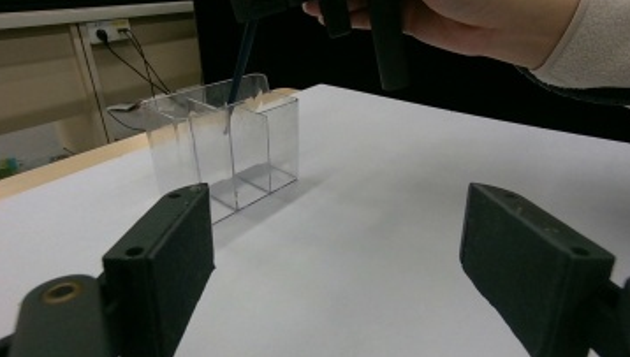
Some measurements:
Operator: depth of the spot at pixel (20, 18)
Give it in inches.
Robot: Somewhere near 50.1 in.
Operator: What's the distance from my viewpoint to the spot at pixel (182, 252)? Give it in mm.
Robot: 79 mm, roughly.
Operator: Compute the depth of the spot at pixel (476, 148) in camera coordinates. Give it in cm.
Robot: Depth: 47.6 cm.
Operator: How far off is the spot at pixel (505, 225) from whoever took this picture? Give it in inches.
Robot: 3.4 in from the camera.
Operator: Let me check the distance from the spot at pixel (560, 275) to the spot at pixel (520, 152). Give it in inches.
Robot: 17.6 in
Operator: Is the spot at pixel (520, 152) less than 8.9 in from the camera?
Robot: no
